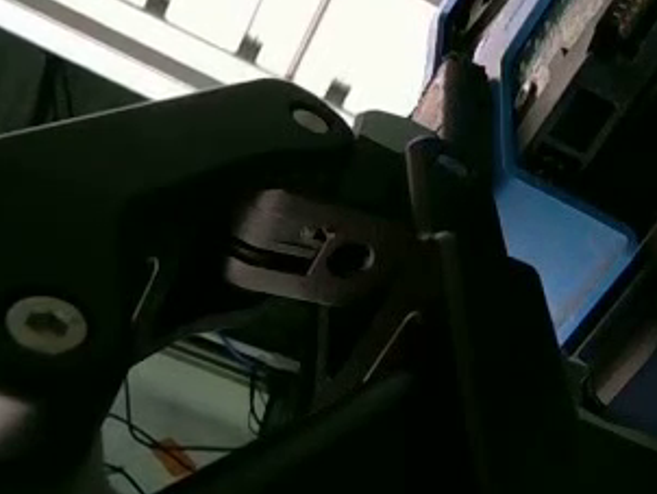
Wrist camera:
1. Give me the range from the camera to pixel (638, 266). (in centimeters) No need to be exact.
Approximately 13 centimeters
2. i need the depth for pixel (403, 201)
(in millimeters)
Approximately 115 millimeters
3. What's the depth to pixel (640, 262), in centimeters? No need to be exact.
Approximately 13 centimeters
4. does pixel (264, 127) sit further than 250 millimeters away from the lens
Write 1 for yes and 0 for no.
0
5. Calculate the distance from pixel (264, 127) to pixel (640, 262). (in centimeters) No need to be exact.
Approximately 6 centimeters
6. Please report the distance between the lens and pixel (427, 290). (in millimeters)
Approximately 94 millimeters
